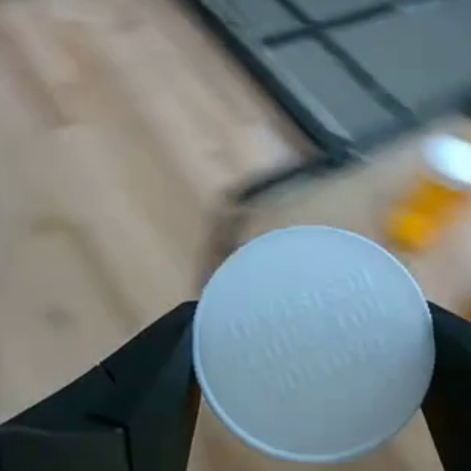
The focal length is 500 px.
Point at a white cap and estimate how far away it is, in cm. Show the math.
Position in the image: (312, 344)
Edges: (313, 226), (313, 462)
Apparent span = 462 - 226 = 236 px
Actual span ≈ 4.3 cm
Depth = focal length · actual span / apparent span = 500 · 4.3 / 236 = 9.1 cm
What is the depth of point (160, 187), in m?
0.430
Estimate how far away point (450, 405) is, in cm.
8.8
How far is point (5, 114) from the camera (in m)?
0.437
